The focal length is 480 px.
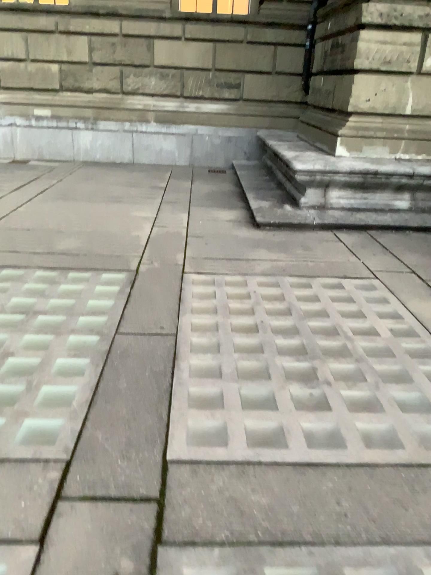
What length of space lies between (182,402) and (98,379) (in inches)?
18.8

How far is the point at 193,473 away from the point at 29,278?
2.43 meters

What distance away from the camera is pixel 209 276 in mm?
4031

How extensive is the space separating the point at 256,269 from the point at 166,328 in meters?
1.37

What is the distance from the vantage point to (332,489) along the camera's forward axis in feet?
6.24

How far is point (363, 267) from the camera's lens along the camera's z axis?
4.39 meters

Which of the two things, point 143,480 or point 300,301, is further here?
point 300,301

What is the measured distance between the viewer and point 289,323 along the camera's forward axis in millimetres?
3309

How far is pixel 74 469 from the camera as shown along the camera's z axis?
193cm

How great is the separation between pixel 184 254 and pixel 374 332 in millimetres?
1981

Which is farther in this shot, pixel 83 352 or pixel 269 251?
pixel 269 251

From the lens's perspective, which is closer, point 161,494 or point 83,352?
point 161,494

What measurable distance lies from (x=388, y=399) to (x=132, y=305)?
1826mm

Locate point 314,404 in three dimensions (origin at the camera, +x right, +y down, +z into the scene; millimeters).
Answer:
(510, 630, 2436)

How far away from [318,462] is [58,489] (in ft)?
3.50

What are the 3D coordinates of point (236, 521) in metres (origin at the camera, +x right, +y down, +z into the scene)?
(0.08, 0.87, 1.73)

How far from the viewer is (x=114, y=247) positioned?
4602 millimetres

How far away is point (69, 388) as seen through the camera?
246cm

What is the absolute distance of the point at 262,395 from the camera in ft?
8.20

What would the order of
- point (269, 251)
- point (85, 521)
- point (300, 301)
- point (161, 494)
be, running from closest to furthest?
point (85, 521) → point (161, 494) → point (300, 301) → point (269, 251)

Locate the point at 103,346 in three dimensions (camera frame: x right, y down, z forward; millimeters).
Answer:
(-673, 391, 2877)

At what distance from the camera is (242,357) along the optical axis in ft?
9.38

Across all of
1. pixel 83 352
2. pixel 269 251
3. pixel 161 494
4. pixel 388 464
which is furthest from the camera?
pixel 269 251
